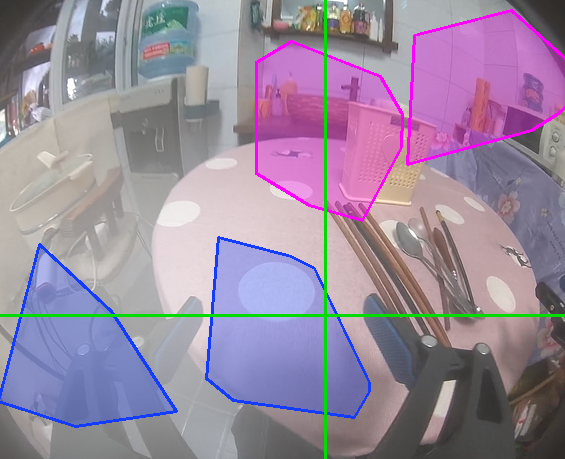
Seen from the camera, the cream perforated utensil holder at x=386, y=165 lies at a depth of 30.2cm.
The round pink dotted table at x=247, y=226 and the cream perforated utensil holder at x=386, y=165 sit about 23.2cm from each other.
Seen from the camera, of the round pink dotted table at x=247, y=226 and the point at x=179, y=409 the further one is the point at x=179, y=409.
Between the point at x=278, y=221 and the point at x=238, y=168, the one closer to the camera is the point at x=278, y=221.
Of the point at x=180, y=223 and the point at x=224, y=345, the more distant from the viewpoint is the point at x=180, y=223.
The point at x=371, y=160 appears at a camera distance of 29.8cm.
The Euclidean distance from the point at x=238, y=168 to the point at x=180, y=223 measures 20.8cm.
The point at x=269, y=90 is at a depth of 107.2cm.
